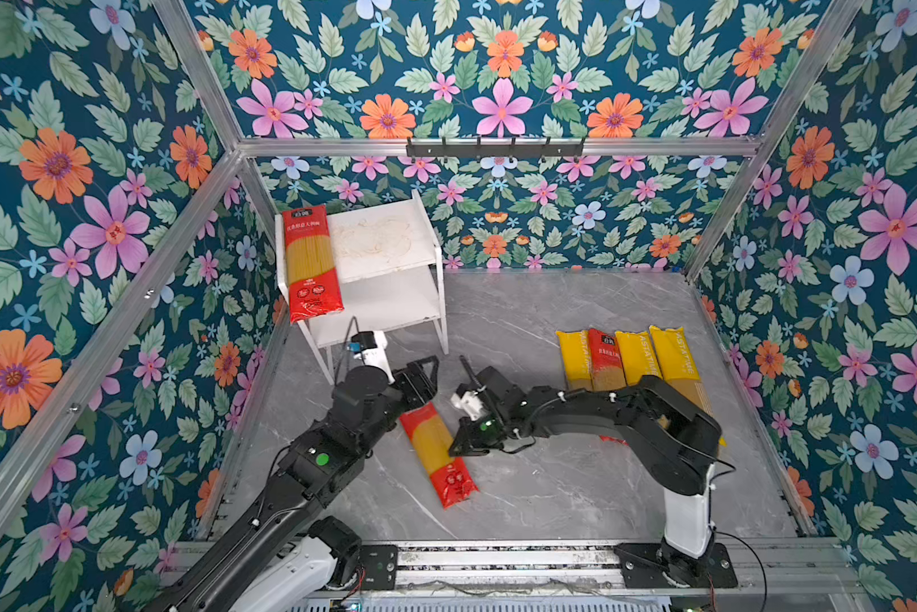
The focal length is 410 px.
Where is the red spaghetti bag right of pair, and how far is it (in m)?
(313, 282), 0.721 m
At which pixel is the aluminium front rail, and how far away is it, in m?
(595, 566), 0.765 m
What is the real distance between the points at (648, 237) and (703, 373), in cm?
40.0
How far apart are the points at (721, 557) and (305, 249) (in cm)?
95.3
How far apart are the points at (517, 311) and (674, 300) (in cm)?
44.5
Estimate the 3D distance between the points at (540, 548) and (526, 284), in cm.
67.5
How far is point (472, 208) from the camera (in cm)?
110.3
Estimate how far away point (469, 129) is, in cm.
93.0
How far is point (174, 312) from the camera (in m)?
0.79
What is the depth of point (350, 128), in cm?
92.9
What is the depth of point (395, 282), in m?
1.01
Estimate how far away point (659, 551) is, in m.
0.76
